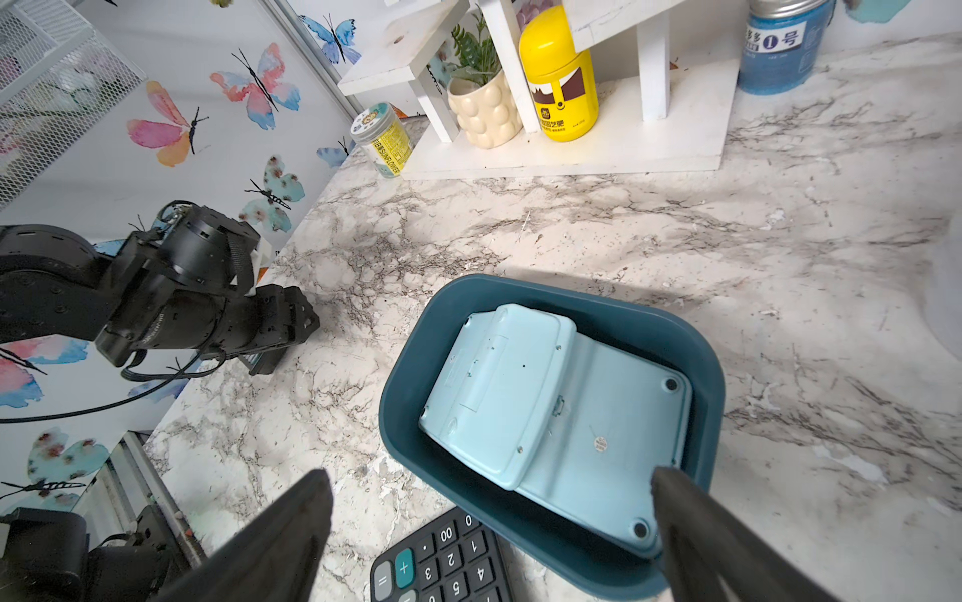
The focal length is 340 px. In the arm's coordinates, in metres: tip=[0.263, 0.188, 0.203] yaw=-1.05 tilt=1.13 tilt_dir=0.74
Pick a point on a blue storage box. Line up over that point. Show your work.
Blue storage box: at (643, 331)
Where the gripper would land: (588, 529)
Gap right in the picture: about 0.063 m
Gap up in the picture: about 0.117 m
Picture right, in the arm's axes = (cos(yaw), sin(yaw)) = (cos(-1.05), sin(-1.05)) = (0.498, -0.867)
Picture up, in the arm's axes = (-sin(yaw), cos(yaw)) = (0.867, 0.498)
Move = gap right * picture right + gap up * picture up = 0.063 * (0.498, -0.867) + 0.117 * (0.867, 0.498) = (0.133, 0.004) m
Goal = tip + move = (0.263, 0.188) + (0.133, 0.004) = (0.396, 0.192) m
Distance to move = sqrt(0.133^2 + 0.004^2) = 0.133 m
Lined up already (within 0.02 m)? 0.133 >= 0.02, so no
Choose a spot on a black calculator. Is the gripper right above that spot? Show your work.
Black calculator: at (442, 565)
Where the gripper would land: (588, 529)
Gap right in the picture: about -0.117 m
Gap up in the picture: about -0.021 m
Picture right, in the arm's axes = (cos(yaw), sin(yaw)) = (cos(-1.05), sin(-1.05)) = (0.498, -0.867)
Picture up, in the arm's axes = (-sin(yaw), cos(yaw)) = (0.867, 0.498)
Move = gap right * picture right + gap up * picture up = -0.117 * (0.498, -0.867) + (-0.021) * (0.867, 0.498) = (-0.076, 0.091) m
Goal = tip + move = (0.263, 0.188) + (-0.076, 0.091) = (0.187, 0.279) m
Distance to move = sqrt((-0.076)^2 + 0.091^2) = 0.119 m
Lined up (within 0.02 m)? 0.119 >= 0.02, so no
